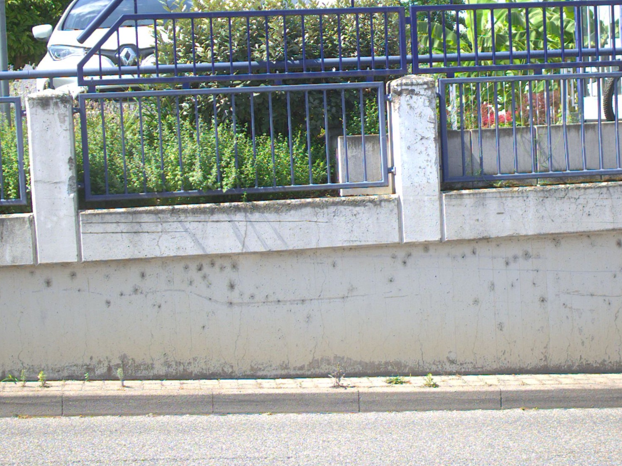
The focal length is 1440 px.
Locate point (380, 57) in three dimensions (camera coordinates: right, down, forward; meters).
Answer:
(0.52, -1.33, 10.88)

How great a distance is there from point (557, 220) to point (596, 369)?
115 cm

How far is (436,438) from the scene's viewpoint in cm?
900

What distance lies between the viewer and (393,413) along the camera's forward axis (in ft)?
32.4

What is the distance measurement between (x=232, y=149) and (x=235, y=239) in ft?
2.22

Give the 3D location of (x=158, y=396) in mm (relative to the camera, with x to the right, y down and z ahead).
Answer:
(-1038, 1102, 9768)

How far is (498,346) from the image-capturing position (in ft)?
34.2

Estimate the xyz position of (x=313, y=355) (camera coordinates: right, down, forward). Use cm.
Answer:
(2, 87, 1030)

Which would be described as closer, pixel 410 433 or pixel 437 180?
pixel 410 433

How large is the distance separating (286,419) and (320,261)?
1.17 metres

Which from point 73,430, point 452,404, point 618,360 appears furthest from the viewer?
point 618,360

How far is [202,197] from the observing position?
10132 mm

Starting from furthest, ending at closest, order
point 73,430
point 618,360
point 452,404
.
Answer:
point 618,360 → point 452,404 → point 73,430

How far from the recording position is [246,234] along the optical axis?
1007 centimetres

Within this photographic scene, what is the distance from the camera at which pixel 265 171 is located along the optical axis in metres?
10.2

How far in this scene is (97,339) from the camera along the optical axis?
10114 millimetres

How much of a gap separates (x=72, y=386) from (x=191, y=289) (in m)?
1.07

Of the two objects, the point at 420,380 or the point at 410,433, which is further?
the point at 420,380

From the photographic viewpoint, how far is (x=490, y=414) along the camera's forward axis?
9891 millimetres

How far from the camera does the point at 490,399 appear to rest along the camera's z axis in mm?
9934

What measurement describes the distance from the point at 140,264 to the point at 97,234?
0.36m

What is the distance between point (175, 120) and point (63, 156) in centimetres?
161

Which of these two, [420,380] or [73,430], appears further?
[420,380]
